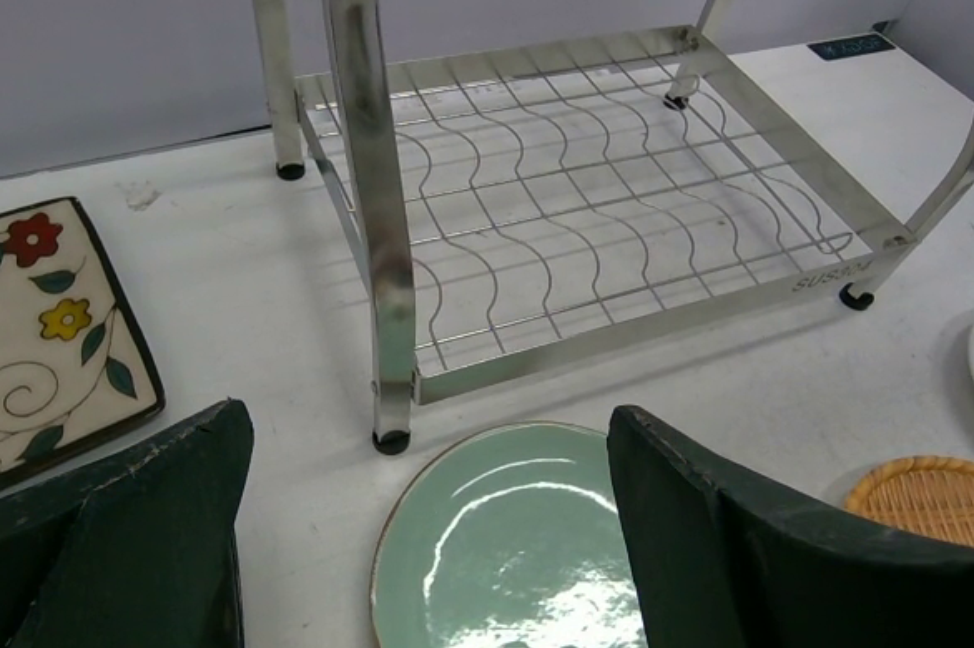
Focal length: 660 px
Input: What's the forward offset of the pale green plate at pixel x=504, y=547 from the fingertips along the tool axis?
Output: 6.4cm
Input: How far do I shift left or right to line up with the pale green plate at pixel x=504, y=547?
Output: Right 3.6cm
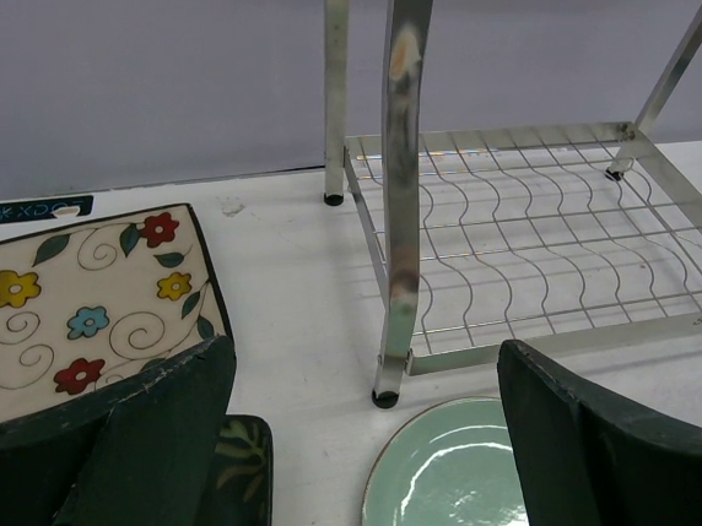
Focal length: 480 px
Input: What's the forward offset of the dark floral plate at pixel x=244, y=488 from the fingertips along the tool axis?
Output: 2.7cm
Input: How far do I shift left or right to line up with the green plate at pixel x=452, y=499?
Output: Right 6.0cm
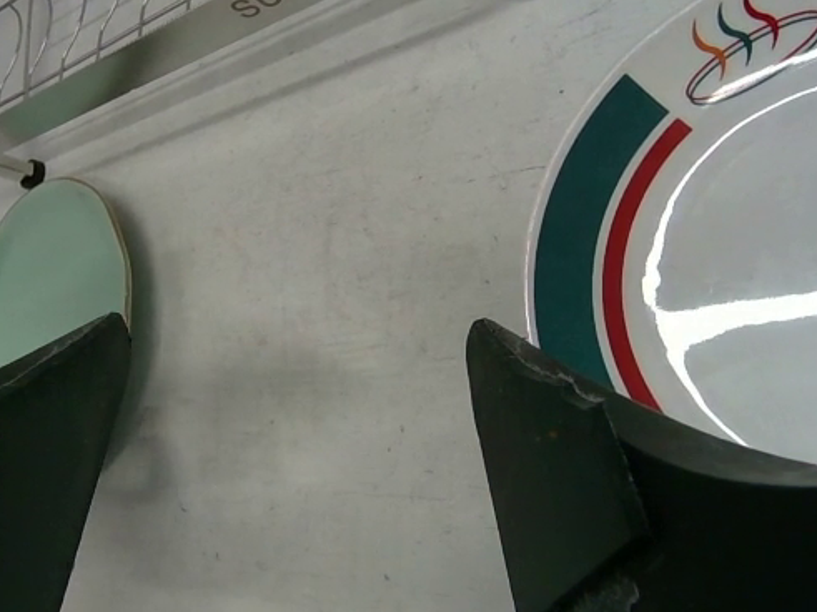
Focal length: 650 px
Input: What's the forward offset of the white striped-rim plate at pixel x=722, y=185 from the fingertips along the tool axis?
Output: 6.9cm
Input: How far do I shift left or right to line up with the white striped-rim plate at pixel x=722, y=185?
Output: Right 13.4cm
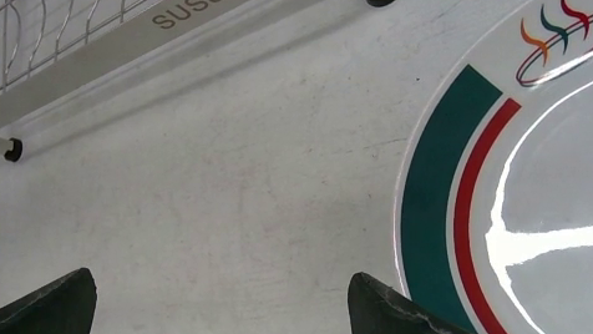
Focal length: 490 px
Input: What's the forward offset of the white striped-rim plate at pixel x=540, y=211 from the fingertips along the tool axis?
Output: 5.0cm
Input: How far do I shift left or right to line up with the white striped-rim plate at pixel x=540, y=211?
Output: Right 12.8cm
